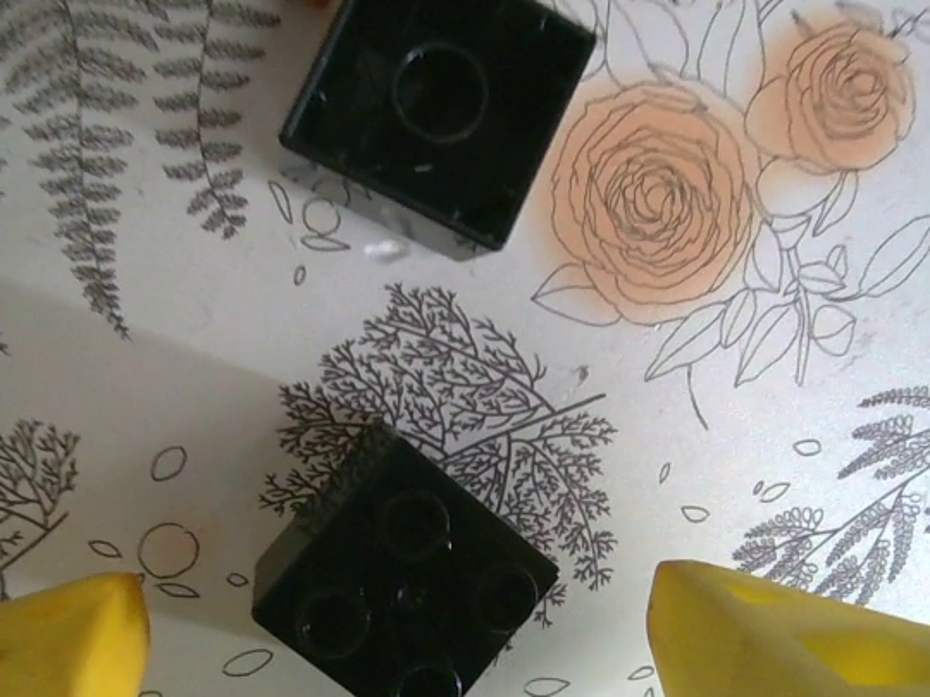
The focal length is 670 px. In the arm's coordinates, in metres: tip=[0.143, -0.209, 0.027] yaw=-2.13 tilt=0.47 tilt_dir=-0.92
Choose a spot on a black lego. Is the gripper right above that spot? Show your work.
Black lego: at (396, 582)
Going straight down, the gripper lands at: (397, 600)
Gap right in the picture ≈ -0.001 m
Gap up in the picture ≈ 0.004 m
Picture right, in the arm's axes = (cos(yaw), sin(yaw)) = (cos(-2.13), sin(-2.13)) = (-0.531, -0.848)
Picture up, in the arm's axes = (-sin(yaw), cos(yaw)) = (0.848, -0.531)
Move = gap right · picture right + gap up · picture up = -0.001 · (-0.531, -0.848) + 0.004 · (0.848, -0.531) = (0.004, -0.001) m
Target = tip + move = (0.143, -0.209) + (0.004, -0.001) = (0.147, -0.210) m
Distance to move = √(0.004² + (-0.001)²) = 0.004 m
Lined up (within 0.02 m)? 0.004 < 0.02, so yes
